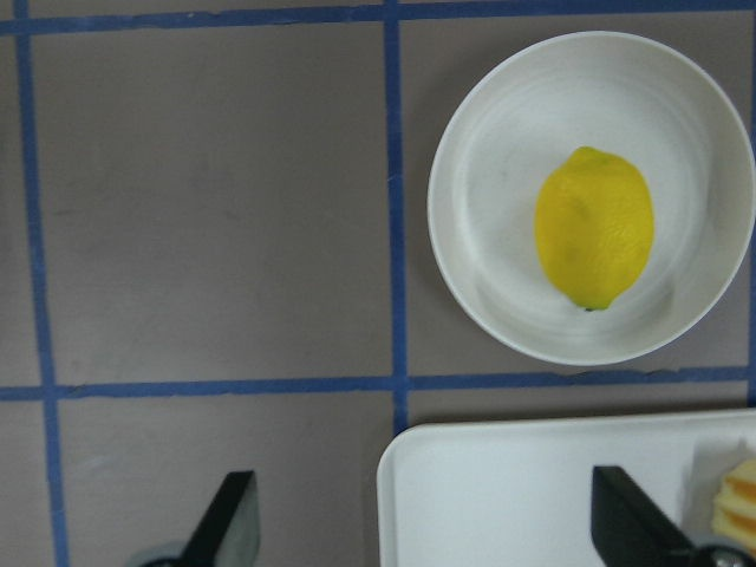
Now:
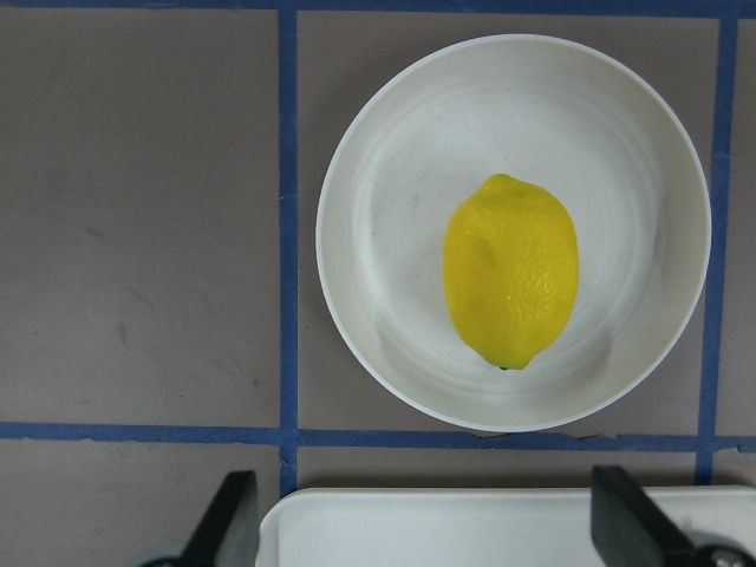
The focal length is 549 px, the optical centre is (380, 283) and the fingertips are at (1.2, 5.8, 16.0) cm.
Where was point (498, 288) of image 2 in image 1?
[591, 238]
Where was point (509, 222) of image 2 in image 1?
[599, 183]
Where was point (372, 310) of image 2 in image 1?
[471, 269]
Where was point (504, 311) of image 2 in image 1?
[597, 256]
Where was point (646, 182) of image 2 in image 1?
[698, 150]
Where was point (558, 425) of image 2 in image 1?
[633, 358]
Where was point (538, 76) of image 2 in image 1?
[605, 66]
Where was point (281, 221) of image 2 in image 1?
[390, 198]
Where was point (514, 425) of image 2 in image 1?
[596, 359]
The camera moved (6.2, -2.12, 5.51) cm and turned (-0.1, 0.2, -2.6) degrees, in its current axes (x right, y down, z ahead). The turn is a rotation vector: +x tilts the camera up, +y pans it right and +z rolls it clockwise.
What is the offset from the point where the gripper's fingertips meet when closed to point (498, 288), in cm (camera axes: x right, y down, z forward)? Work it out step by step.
In image 1: (591, 238)
Lens distortion: small
With the camera's turn undone = (591, 238) rotated by (0.1, -0.2, 2.6) degrees = (591, 247)
Shift in x = 591 - 498 = 93 px
Pixels from centre = 591 - 380 = 211 px
Depth = (focal length * move right - pixels from centre * move ahead) / shift = (549 * 6.2 - 211 * 5.51) / 93 = (3403.8 - 1162.61) / 93 = 2241.19 / 93 = 24.1 cm
Right of the camera = (x - centre x) * depth / focal length = (498 - 380) * 24.1 / 549 = 5.2 cm
Down from the camera = (y - centre y) * depth / focal length = (288 - 283) * 24.1 / 549 = 0.2 cm
From the fingertips = (right, down, depth) - fingertips = (5.2, 0.2, 24.1) - (1.2, 5.8, 16.0) = (4.0, -5.6, 8.1) cm
Would closing now pinch that exact spot? no
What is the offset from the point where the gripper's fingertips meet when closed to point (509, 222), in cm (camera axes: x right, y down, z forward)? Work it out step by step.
In image 1: (599, 183)
Lens distortion: small
With the camera's turn undone = (599, 183) rotated by (0.1, -0.2, 2.6) degrees = (601, 192)
Shift in x = 601 - 509 = 92 px
Pixels from centre = 601 - 380 = 221 px
Depth = (focal length * move right - pixels from centre * move ahead) / shift = (549 * 6.2 - 221 * 5.51) / 92 = (3403.8 - 1217.71) / 92 = 2186.09 / 92 = 23.8 cm
Right of the camera = (x - centre x) * depth / focal length = (509 - 380) * 23.8 / 549 = 5.6 cm
Down from the camera = (y - centre y) * depth / focal length = (222 - 283) * 23.8 / 549 = -2.6 cm
From the fingertips = (right, down, depth) - fingertips = (5.6, -2.6, 23.8) - (1.2, 5.8, 16.0) = (4.4, -8.4, 7.8) cm
Would closing now pinch that exact spot? no
